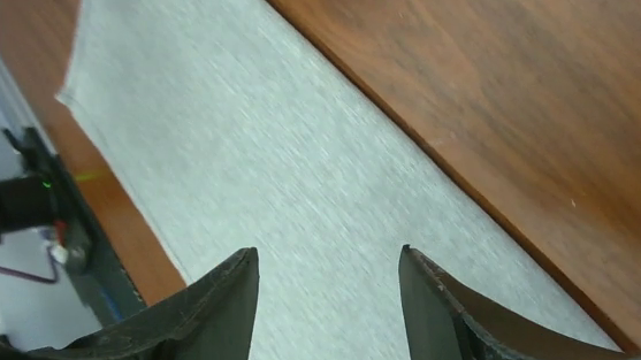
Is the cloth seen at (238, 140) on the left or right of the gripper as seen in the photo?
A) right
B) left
B) left
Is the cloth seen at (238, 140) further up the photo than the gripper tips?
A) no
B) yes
B) yes
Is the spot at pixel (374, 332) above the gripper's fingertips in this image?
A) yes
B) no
B) no
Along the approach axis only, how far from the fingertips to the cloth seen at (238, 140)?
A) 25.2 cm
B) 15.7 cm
B) 15.7 cm
